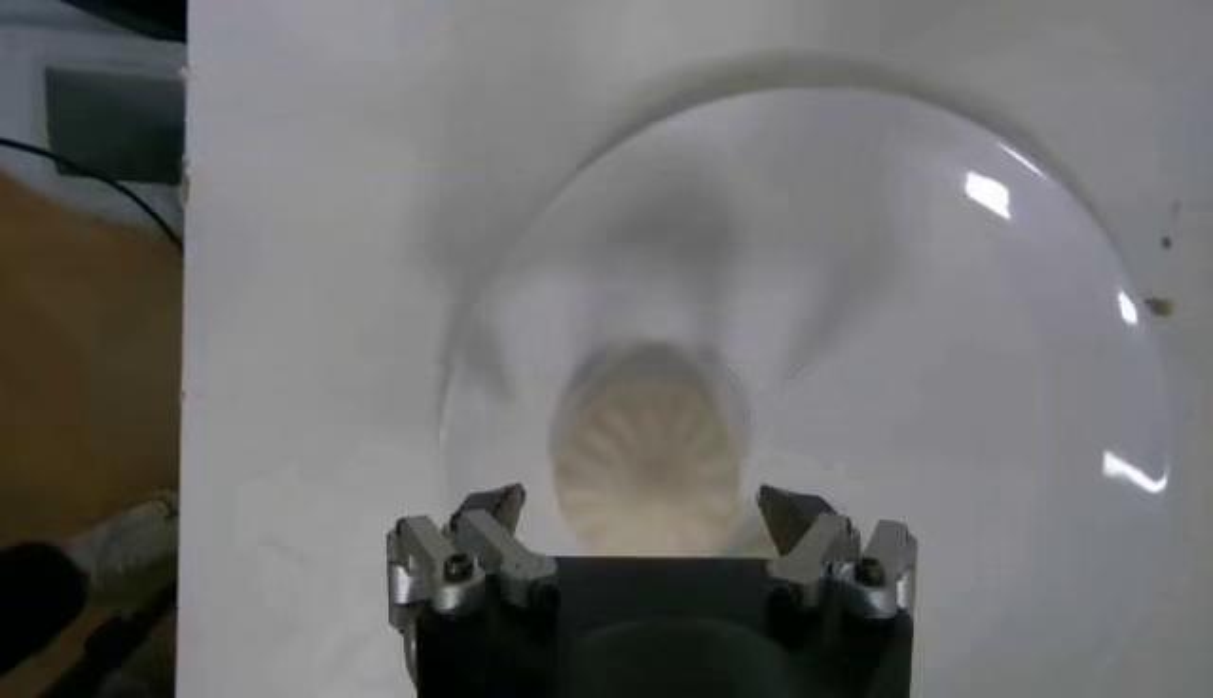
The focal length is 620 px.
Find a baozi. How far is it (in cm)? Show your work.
Position in the image: (651, 440)
Edges: (552, 450), (738, 450)
Span in the image = 738 - 552 = 186 px
Actual span ~ 8.5 cm
Distance = focal length * actual span / span in the image = 620 * 8.5 / 186 = 28.3 cm
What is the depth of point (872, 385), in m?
0.286
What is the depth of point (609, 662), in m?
0.125
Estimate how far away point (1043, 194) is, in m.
0.264
